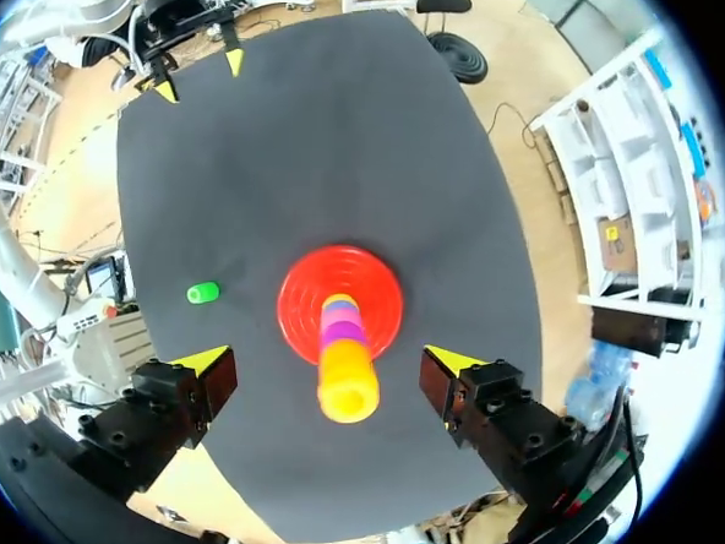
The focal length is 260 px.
Q1. What distance is there between the surface at (249, 338) and the surface at (210, 300)? Use inches. Round it. Format: JSON
A1. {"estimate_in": 3}

Q2. Tell me the distance from the viewpoint to the surface at (189, 128). Use inches. Round it. Format: JSON
A2. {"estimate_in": 13}

Q3. Where along the depth axis is the surface at (210, 300), counting from the camera? Use inches. Round it. Format: JSON
A3. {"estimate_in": 13}

Q4. In terms of depth, which comes first from the camera: the surface at (349, 311) or the surface at (232, 145)? Format: JSON
A4. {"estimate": "surface at (349, 311)"}

